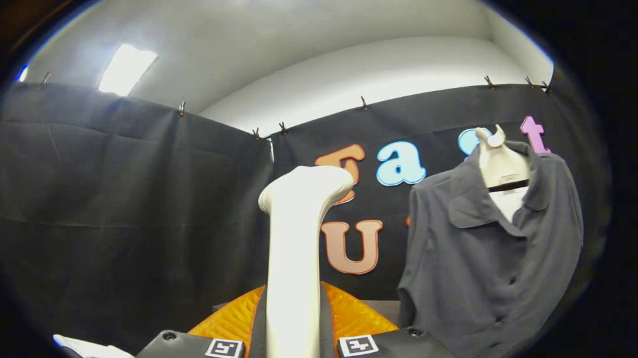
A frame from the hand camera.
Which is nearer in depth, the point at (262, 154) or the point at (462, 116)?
the point at (462, 116)
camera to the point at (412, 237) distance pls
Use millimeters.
395 millimeters
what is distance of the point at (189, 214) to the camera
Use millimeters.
741 millimeters
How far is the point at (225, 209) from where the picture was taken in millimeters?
929 millimeters
